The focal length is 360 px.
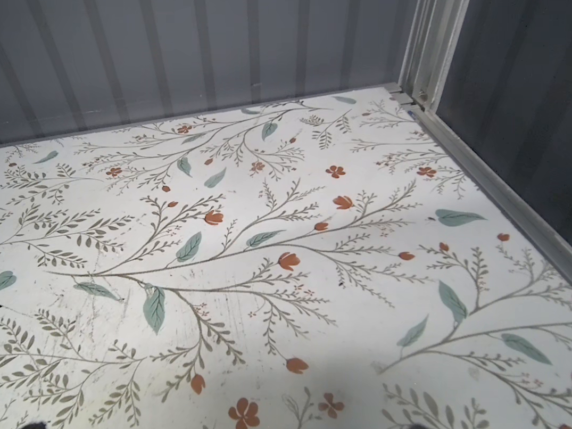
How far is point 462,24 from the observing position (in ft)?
1.42

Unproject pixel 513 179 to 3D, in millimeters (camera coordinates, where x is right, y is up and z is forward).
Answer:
(210, 30, 388)

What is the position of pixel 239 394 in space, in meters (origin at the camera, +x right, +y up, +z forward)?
(-0.027, -0.093, 0.191)

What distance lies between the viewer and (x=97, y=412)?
178mm

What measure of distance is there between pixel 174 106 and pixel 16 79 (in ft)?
0.60

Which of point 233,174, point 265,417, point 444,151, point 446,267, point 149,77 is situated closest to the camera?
point 265,417

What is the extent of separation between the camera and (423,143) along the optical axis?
0.37 metres

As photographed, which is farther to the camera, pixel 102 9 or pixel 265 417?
pixel 102 9

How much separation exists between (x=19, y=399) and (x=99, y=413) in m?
0.05

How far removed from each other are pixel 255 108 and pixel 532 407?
0.34 meters

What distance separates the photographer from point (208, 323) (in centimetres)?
22.1

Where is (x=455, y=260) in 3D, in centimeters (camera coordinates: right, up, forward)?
(11.0, -3.0, 26.5)

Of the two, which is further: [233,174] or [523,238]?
[233,174]

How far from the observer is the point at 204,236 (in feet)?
0.91

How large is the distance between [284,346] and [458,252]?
0.14m

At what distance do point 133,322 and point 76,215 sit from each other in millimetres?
130

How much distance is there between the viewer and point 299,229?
11.15 inches

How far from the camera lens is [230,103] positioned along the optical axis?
1.513 ft

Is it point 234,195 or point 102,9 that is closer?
point 234,195

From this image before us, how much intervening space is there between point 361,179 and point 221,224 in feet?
0.42

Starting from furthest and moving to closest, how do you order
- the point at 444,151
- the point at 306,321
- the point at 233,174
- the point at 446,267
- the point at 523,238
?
the point at 444,151
the point at 233,174
the point at 523,238
the point at 446,267
the point at 306,321

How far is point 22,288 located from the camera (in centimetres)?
23.4

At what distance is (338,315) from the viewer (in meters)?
0.23
